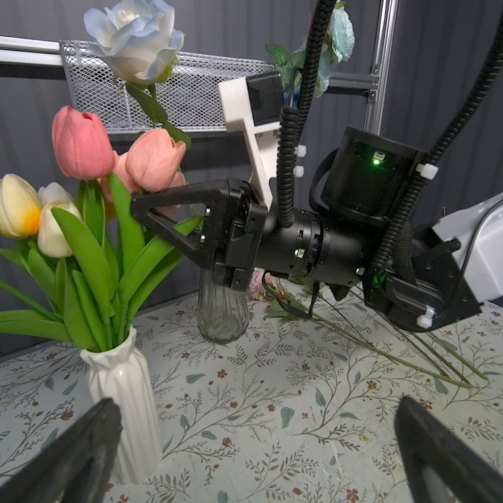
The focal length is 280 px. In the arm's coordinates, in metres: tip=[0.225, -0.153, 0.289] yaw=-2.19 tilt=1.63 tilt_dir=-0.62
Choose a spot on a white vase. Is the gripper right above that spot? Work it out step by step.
White vase: pixel (119, 379)
Spot straight below the gripper: below the picture
Gap right in the picture ~ -0.136 m
Gap up in the picture ~ 0.140 m
Picture right, in the arm's axes = (cos(yaw), sin(yaw)) = (cos(-2.19), sin(-2.19)) = (-0.580, -0.814)
Picture up, in the arm's axes = (-sin(yaw), cos(yaw)) = (0.814, -0.580)
Move = gap right * picture right + gap up * picture up = -0.136 * (-0.580, -0.814) + 0.140 * (0.814, -0.580) = (0.193, 0.030) m
Goal = tip + move = (0.225, -0.153) + (0.193, 0.030) = (0.418, -0.123) m
Distance to move = sqrt(0.193**2 + 0.030**2) = 0.195 m
Lined up (within 0.02 m)? 0.195 >= 0.02, so no
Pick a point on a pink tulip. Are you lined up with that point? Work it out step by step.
Pink tulip: pixel (83, 149)
Spot straight below the gripper: below the picture
Gap right in the picture ~ -0.130 m
Gap up in the picture ~ 0.162 m
Picture right, in the arm's axes = (cos(yaw), sin(yaw)) = (cos(-2.19), sin(-2.19)) = (-0.580, -0.814)
Picture up, in the arm's axes = (-sin(yaw), cos(yaw)) = (0.814, -0.580)
Move = gap right * picture right + gap up * picture up = -0.130 * (-0.580, -0.814) + 0.162 * (0.814, -0.580) = (0.207, 0.012) m
Goal = tip + move = (0.225, -0.153) + (0.207, 0.012) = (0.432, -0.141) m
Distance to move = sqrt(0.207**2 + 0.012**2) = 0.207 m
Lined up (within 0.02 m)? 0.207 >= 0.02, so no
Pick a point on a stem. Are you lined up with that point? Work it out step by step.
Stem: pixel (4, 285)
Spot straight below the gripper: below the picture
Gap right in the picture ~ -0.192 m
Gap up in the picture ~ 0.121 m
Picture right, in the arm's axes = (cos(yaw), sin(yaw)) = (cos(-2.19), sin(-2.19)) = (-0.580, -0.814)
Picture up, in the arm's axes = (-sin(yaw), cos(yaw)) = (0.814, -0.580)
Move = gap right * picture right + gap up * picture up = -0.192 * (-0.580, -0.814) + 0.121 * (0.814, -0.580) = (0.210, 0.086) m
Goal = tip + move = (0.225, -0.153) + (0.210, 0.086) = (0.435, -0.067) m
Distance to move = sqrt(0.210**2 + 0.086**2) = 0.227 m
Lined up (within 0.02 m)? 0.227 >= 0.02, so no
